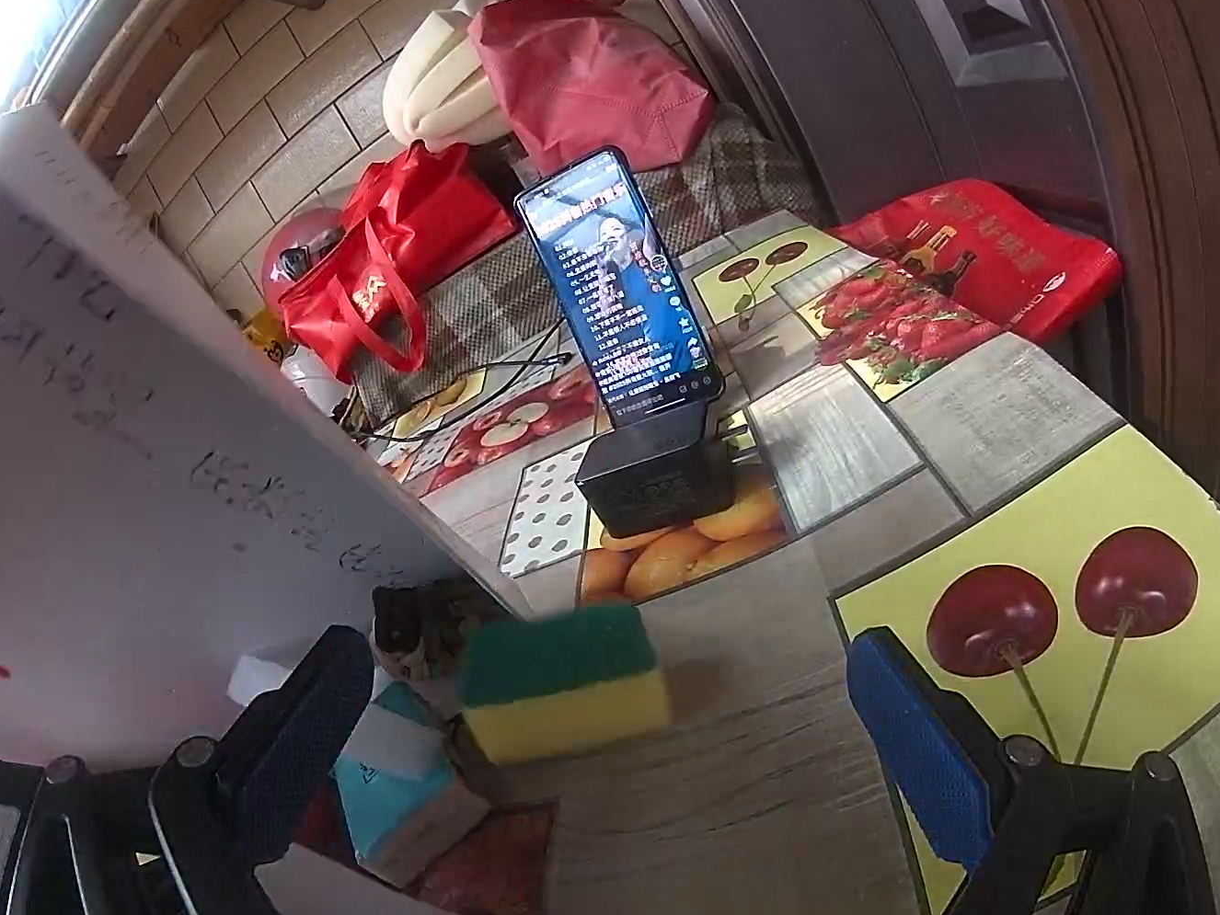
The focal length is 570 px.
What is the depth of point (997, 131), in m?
0.428
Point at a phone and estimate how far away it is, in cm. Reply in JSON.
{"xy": [617, 284], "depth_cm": 31.7}
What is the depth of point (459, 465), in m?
0.475
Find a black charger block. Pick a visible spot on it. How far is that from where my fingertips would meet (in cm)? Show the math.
Where the fingertips would meet: at (614, 622), depth ≈ 12.9 cm
Black charger block: at (659, 486), depth ≈ 25.2 cm
Ahead = object depth - fingertip depth = 25.2 - 12.9 = 12.3 cm
Right of the fingertips ≈ 2.1 cm
Down from the fingertips ≈ -2.7 cm
Distance = sqrt(ahead^2 + right^2 + down^2) = sqrt(12.3^2 + 2.1^2 + (-2.7)^2) = 12.8 cm
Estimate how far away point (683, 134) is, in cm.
59.4
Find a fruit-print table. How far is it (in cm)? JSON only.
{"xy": [939, 486], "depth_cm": 18.2}
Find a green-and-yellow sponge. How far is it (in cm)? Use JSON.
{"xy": [567, 693], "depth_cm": 15.0}
